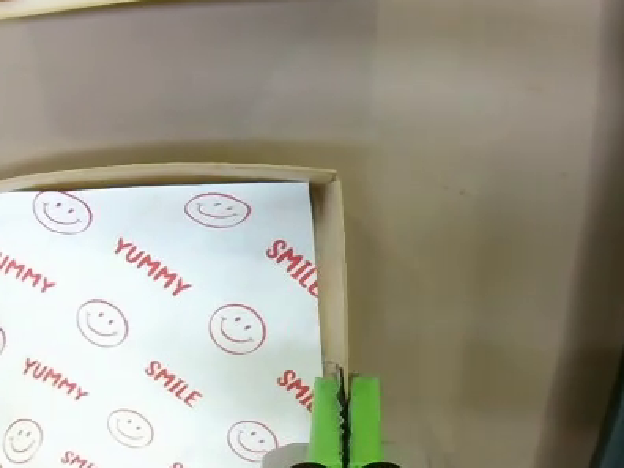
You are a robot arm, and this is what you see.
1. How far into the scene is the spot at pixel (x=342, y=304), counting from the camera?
About 15.7 cm from the camera.
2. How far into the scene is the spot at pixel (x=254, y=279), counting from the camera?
About 16.1 cm from the camera.
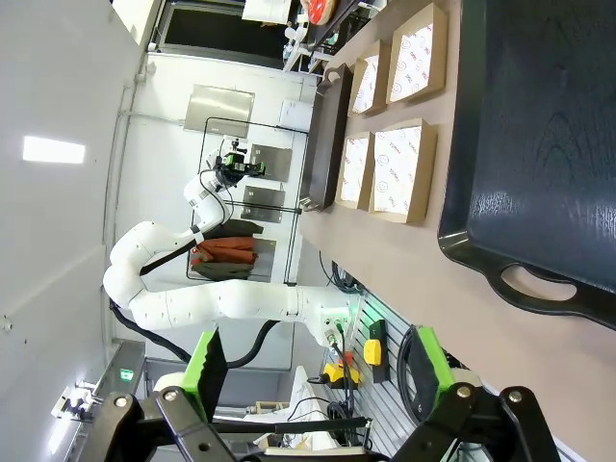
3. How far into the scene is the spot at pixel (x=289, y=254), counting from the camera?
About 444.3 cm from the camera.
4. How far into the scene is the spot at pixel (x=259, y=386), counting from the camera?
About 443.3 cm from the camera.
